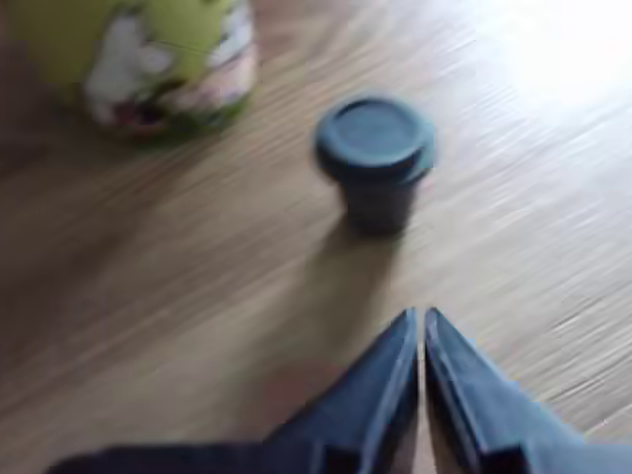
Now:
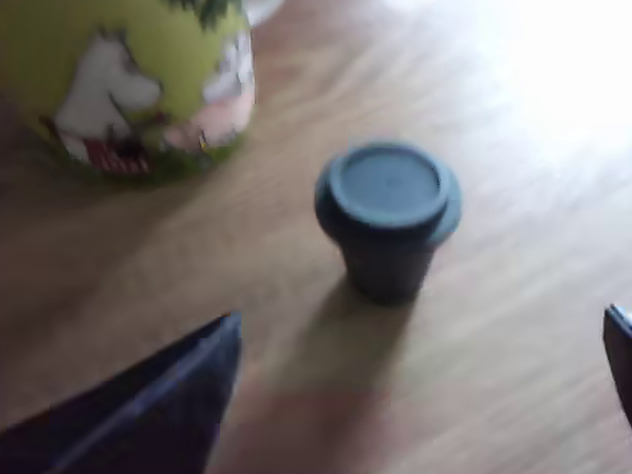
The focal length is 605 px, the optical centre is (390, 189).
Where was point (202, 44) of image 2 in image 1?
[206, 17]
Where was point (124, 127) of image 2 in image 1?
[144, 92]
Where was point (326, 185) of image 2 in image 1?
[320, 133]
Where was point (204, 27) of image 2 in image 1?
[207, 1]
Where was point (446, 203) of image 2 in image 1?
[422, 146]
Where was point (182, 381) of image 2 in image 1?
on the gripper
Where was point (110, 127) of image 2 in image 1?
[132, 93]
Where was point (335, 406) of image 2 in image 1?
[336, 321]
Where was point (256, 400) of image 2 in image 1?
[271, 318]
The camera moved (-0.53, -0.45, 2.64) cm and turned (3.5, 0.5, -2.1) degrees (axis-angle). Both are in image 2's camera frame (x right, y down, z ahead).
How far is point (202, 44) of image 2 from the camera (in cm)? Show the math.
Same point in image 1: (206, 17)
Lens distortion: small
Corrected for the turn = (206, 17) rotated by (-3.5, -0.5, 2.1) degrees = (209, 49)
Disparity in x = 209 - 202 = 7 px, too small to triangulate
Depth ≈ 16.7 cm
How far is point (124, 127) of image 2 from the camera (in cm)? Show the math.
Same point in image 1: (144, 92)
Lens distortion: small
Corrected for the turn = (144, 92) rotated by (-3.5, -0.5, 2.1) degrees = (143, 120)
Disparity in x = 143 - 124 = 19 px
Pixels from centre = 143 - 390 = -247 px
Depth = (focal length × move right - pixels from centre × move ahead) / disparity = (605 × (-0.53) - (-247) × 2.64) / 19 = (-320.65 - (-652.08)) / 19 = 331.43 / 19 = 17.4 cm
